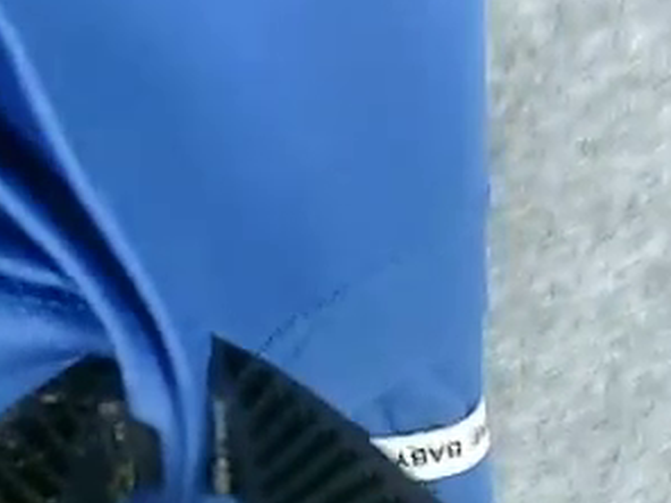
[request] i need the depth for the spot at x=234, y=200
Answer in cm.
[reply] Roughly 16.7 centimeters.
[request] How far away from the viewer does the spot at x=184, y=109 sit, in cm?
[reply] Around 15.7 centimeters.
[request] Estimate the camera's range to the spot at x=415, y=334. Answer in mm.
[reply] 189 millimeters from the camera.
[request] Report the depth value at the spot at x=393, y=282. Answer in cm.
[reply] Maybe 18.4 centimeters.
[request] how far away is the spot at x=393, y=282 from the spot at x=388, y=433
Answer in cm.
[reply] That's roughly 3.1 centimeters.
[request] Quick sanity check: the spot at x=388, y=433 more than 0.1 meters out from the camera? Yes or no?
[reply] yes
